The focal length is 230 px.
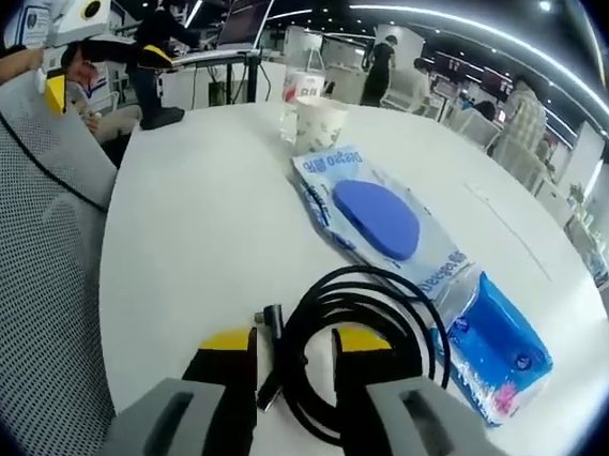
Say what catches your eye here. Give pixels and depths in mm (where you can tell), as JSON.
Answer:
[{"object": "blue pack", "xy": [500, 349]}, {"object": "cable coil", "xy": [290, 350]}, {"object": "mesh chair", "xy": [24, 290]}, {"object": "packet", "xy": [377, 221], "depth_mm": 215}]

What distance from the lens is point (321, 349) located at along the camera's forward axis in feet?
0.430

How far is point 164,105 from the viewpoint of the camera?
1.348 metres

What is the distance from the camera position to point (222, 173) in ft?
0.838

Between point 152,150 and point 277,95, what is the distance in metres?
1.838

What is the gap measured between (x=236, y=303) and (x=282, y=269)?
0.149 feet

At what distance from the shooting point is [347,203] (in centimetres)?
22.7

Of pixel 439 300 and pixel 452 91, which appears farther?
pixel 452 91

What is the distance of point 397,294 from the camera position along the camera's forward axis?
0.160 m

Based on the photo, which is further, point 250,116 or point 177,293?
point 250,116

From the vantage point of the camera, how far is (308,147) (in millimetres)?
291

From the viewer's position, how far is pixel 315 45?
0.250 meters

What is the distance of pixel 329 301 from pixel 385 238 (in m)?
0.090

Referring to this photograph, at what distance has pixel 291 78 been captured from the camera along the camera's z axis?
0.276 metres

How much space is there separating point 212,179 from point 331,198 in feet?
0.453

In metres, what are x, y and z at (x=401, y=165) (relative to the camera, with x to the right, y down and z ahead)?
(0.170, -0.109, 0.359)

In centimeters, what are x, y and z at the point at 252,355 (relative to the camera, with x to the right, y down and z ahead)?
(-2.2, 5.5, 8.5)

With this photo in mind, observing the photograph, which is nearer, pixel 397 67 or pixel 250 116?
pixel 250 116
